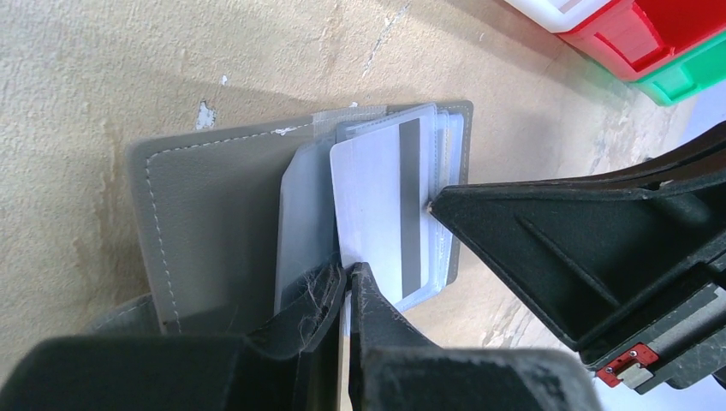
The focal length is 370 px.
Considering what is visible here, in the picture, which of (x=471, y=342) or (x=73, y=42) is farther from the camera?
(x=471, y=342)

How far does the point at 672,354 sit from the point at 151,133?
0.585ft

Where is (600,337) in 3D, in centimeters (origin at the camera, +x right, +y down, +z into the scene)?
(8.7, 4.8, 13.6)

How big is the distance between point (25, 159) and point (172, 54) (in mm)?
43

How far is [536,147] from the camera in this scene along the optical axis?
0.254 metres

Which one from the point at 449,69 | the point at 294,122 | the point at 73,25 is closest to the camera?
the point at 73,25

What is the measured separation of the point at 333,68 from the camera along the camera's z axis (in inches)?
5.18

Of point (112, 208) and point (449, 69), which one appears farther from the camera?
point (449, 69)

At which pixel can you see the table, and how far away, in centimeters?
(129,69), 9.3 centimeters

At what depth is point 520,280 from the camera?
151 millimetres

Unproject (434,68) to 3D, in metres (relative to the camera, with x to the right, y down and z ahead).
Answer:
(0.030, -0.063, 0.165)

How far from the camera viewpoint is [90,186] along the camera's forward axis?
0.312ft

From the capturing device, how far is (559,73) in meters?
0.243

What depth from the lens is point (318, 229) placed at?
13.9cm

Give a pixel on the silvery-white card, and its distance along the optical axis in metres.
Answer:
[377, 206], 0.151 metres

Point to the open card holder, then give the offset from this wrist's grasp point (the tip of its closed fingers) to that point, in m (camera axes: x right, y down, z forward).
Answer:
[214, 206], offset (-0.041, -0.026, -0.031)

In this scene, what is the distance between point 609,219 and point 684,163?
0.118 ft

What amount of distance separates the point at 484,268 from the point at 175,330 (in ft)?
0.653

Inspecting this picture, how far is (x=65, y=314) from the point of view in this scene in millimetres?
100

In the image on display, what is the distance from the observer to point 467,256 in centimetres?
23.6
